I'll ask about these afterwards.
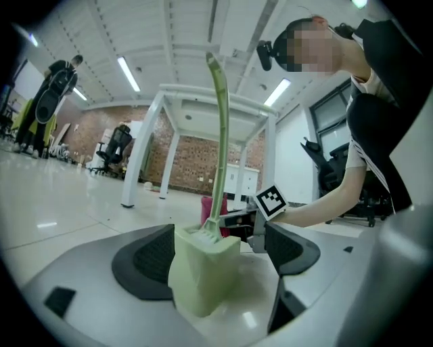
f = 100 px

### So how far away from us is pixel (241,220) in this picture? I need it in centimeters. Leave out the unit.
22

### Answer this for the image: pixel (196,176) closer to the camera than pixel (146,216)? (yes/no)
No.

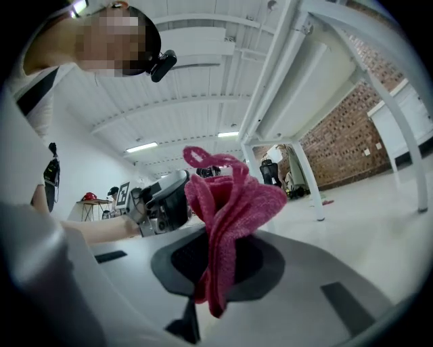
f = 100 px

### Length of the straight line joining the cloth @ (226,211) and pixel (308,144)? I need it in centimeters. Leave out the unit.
292

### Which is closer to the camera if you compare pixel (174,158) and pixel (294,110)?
pixel (294,110)

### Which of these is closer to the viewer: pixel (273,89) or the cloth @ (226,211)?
cloth @ (226,211)

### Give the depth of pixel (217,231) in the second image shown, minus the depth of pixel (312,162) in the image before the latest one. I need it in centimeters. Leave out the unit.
-165

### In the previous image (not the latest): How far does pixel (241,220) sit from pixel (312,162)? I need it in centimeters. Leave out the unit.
244

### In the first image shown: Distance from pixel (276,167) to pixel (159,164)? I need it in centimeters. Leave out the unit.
341

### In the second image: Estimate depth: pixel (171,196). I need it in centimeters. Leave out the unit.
20

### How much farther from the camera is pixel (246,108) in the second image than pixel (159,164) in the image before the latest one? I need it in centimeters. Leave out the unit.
40

